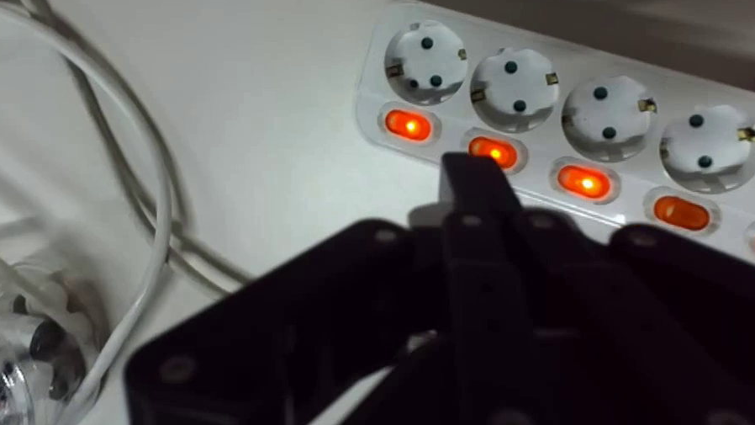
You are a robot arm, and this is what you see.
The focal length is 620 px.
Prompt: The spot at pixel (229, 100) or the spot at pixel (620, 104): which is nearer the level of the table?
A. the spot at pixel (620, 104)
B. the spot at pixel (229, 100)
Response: B.

